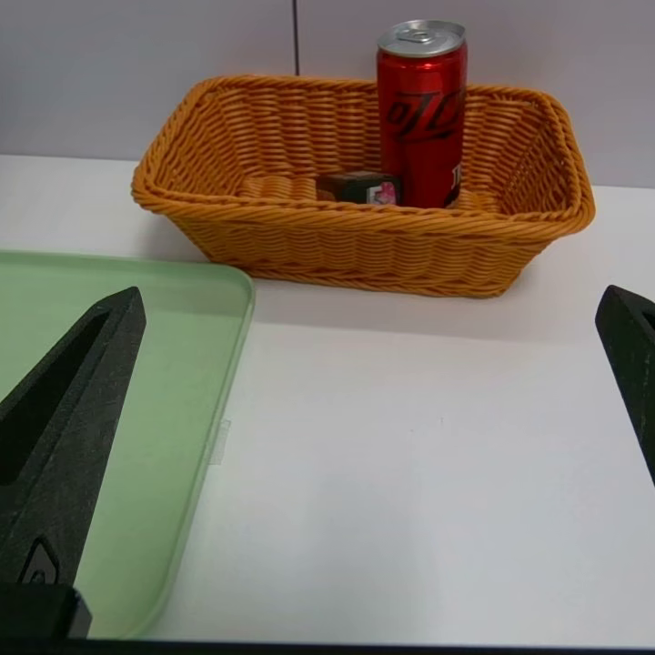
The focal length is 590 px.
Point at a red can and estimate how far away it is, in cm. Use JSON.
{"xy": [419, 44], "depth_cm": 35.3}
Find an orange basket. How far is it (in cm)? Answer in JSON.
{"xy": [258, 133], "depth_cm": 51.1}
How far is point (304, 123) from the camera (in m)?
0.503
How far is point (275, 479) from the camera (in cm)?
32.3
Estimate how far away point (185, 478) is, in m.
0.323
